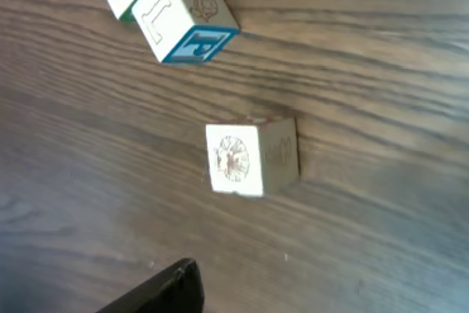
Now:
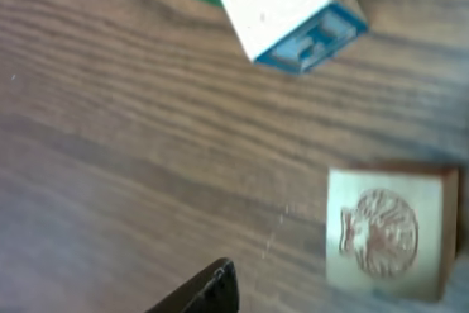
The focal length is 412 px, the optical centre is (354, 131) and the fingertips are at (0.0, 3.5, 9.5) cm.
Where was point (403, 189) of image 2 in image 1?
[240, 134]
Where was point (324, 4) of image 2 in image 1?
[190, 27]
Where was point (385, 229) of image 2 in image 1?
[233, 156]
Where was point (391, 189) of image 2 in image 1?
[234, 135]
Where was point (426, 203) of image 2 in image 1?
[251, 140]
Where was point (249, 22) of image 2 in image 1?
[155, 39]
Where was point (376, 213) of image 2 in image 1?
[228, 148]
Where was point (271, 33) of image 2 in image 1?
[166, 46]
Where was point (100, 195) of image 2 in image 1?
[106, 149]
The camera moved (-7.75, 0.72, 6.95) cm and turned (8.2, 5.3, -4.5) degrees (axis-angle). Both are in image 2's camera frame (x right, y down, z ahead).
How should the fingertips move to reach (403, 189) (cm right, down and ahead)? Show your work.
Same point in image 1: (240, 134)
Lens distortion: small
Corrected for the turn = (240, 134) rotated by (-8.2, -5.3, 4.5) degrees = (194, 184)
Parallax in x = 194 − 403 = -209 px
Pixels from centre = 194 − 354 = -160 px
Depth = (focal length × move right − pixels from centre × move ahead) / parallax = (412 × (-7.75) − (-160) × 6.95) / (-209) = (-3193 − (-1112)) / (-209) = -2081 / (-209) = 10.0 cm
Right of the camera = (x − centre x) × depth / focal length = (403 − 354) × 10.0 / 412 = 1.2 cm
Down from the camera = (y − centre y) × depth / focal length = (189 − 131) × 10.0 / 412 = 1.4 cm
From the fingertips = (right, down, depth) − fingertips = (1.2, 1.4, 10.0) − (0.0, 3.5, 9.5) = (1.2, -2.1, 0.5) cm
Between the fingers? maybe
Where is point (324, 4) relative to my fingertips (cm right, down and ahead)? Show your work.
Same point in image 1: (190, 27)
Lens distortion: small
Corrected for the turn = (190, 27) rotated by (-8.2, -5.3, 4.5) degrees = (156, 71)
Parallax in x = 156 − 324 = -168 px
Pixels from centre = 156 − 354 = -198 px
Depth = (focal length × move right − pixels from centre × move ahead) / parallax = (412 × (-7.75) − (-198) × 6.95) / (-168) = (-3193 − (-1376.1)) / (-168) = -1816.9 / (-168) = 10.8 cm
Right of the camera = (x − centre x) × depth / focal length = (324 − 354) × 10.8 / 412 = -0.8 cm
Down from the camera = (y − centre y) × depth / focal length = (4 − 131) × 10.8 / 412 = -3.3 cm
From the fingertips = (right, down, depth) − fingertips = (-0.8, -3.3, 10.8) − (0.0, 3.5, 9.5) = (-0.8, -6.8, 1.3) cm
Between the fingers? no
